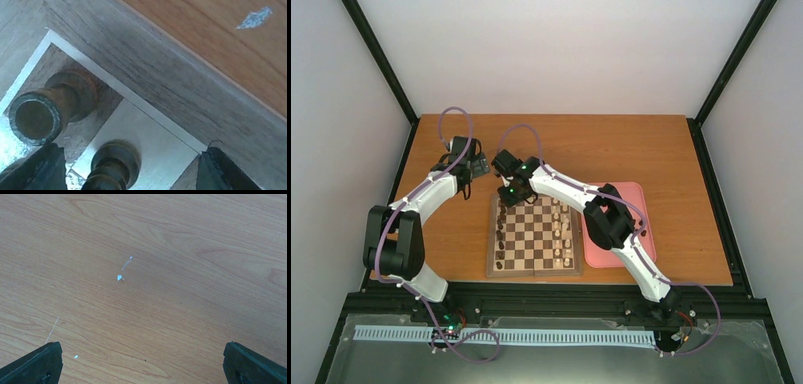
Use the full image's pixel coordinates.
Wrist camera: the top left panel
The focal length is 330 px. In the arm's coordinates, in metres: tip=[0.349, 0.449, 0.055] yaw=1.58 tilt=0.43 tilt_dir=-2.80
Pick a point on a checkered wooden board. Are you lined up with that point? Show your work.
Checkered wooden board: pixel (139, 55)
Spot straight below the gripper: (134, 163)
Error right in the image ≈ -0.001 m
Error up in the image ≈ 0.030 m
Image right, in the arm's axes = (cos(yaw), sin(yaw)) = (cos(1.58), sin(1.58)) = (-0.009, 1.000)
Image up, in the arm's axes = (-sin(yaw), cos(yaw)) = (-1.000, -0.009)
Move = error right * image right + error up * image up = -0.001 * (-0.009, 1.000) + 0.030 * (-1.000, -0.009) = (-0.030, -0.001) m
Goal = tip + move = (0.349, 0.449) + (-0.030, -0.001) = (0.319, 0.448) m
Distance to move = sqrt((-0.030)^2 + (-0.001)^2) = 0.030 m
Lined up (within 0.02 m)? 0.030 >= 0.02, so no
